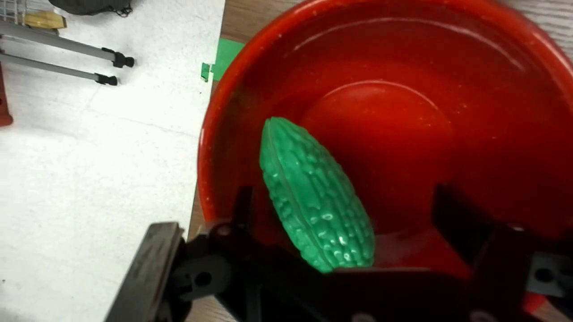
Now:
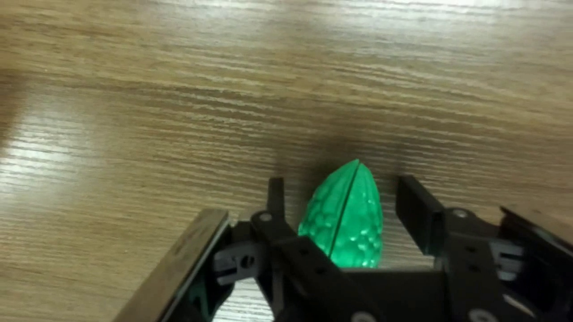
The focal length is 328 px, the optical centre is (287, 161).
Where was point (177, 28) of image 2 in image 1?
out of view
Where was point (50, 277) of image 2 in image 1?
out of view
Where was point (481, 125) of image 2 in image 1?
out of view
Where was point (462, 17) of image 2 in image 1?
out of view
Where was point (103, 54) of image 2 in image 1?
out of view
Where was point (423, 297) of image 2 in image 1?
on the gripper
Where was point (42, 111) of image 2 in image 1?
out of view
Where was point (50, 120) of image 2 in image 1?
out of view
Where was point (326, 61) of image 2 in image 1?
out of view
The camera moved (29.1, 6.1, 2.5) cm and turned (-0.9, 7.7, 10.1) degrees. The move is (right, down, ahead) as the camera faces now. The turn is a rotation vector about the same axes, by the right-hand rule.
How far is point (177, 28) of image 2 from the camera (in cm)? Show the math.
In image 1: out of view, so can't triangulate
Depth by eye ≈ 15.4 cm
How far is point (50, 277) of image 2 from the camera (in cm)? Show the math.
In image 1: out of view, so can't triangulate
Depth by eye ≈ 19.7 cm
